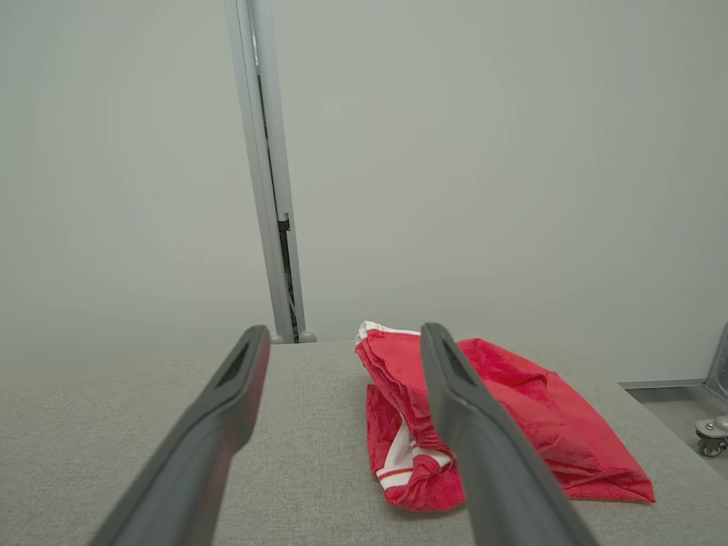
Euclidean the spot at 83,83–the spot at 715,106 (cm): 114.7
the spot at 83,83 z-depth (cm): 64.7
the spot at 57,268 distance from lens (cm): 72.8
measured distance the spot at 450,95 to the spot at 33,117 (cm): 75.9
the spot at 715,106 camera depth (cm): 72.0
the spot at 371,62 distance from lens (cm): 68.4
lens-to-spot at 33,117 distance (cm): 65.2
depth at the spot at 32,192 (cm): 68.6
